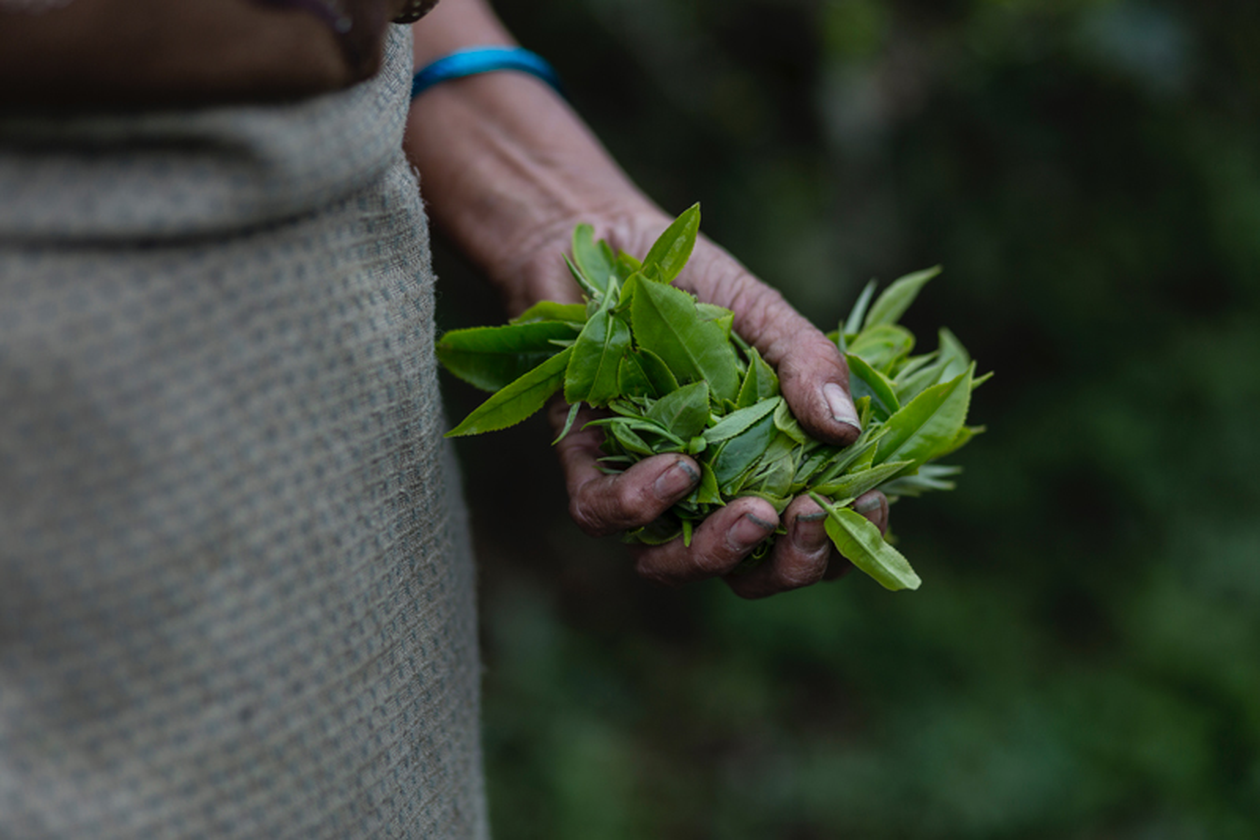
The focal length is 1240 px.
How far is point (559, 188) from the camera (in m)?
0.503
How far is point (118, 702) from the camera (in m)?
0.314
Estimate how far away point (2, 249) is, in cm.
29.8
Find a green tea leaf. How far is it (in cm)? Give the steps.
Pixel: (500, 352)
Edge pixels: (438, 360), (574, 334)
Apparent size = sqrt((574 - 438)**2 + (360 - 334)**2) = 138 px
Actual size ~ 4.8 cm
Depth = focal length * actual size / apparent size = 1240 * 4.8 / 138 = 43.1 cm
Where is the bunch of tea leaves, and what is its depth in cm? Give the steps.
Pixel: (725, 394)
Edge pixels: (446, 333), (952, 451)
Apparent size = sqrt((952 - 446)**2 + (451 - 333)**2) = 520 px
Actual size ~ 17.6 cm
Depth = focal length * actual size / apparent size = 1240 * 17.6 / 520 = 42.0 cm
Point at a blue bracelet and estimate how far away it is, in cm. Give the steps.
Pixel: (484, 65)
Edge pixels: (411, 78), (550, 65)
Apparent size = sqrt((550 - 411)**2 + (78 - 65)**2) = 140 px
Actual size ~ 5.5 cm
Depth = focal length * actual size / apparent size = 1240 * 5.5 / 140 = 48.7 cm
